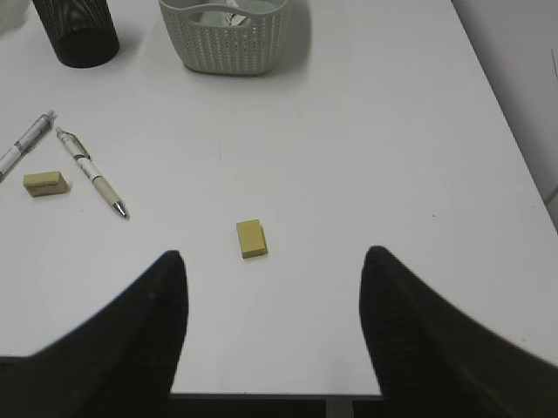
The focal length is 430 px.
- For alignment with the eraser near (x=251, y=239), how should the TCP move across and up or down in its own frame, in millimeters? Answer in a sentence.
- To center the eraser near (x=251, y=239) on the tool axis, the gripper moves 18 mm to the left and 119 mm down.
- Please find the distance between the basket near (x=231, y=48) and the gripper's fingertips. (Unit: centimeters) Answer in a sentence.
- The distance separating the basket near (x=231, y=48) from the fingertips is 41.7 cm.
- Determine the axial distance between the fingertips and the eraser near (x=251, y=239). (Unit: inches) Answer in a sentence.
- The axial distance from the jaws to the eraser near (x=251, y=239) is 8.9 in.
